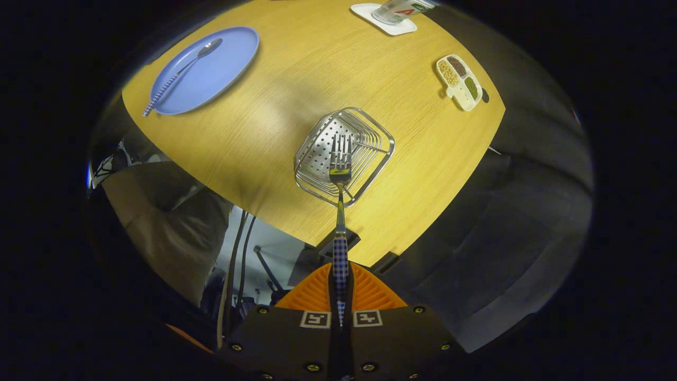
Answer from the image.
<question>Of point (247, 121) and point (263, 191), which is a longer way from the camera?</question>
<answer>That would be point (263, 191).</answer>
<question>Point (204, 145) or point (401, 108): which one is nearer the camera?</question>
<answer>The closer one is point (204, 145).</answer>
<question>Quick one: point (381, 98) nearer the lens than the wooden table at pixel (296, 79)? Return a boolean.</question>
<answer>False</answer>
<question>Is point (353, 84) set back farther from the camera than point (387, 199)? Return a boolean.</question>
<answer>False</answer>
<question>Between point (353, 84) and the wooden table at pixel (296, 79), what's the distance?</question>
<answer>Estimated: 9.0 cm.</answer>
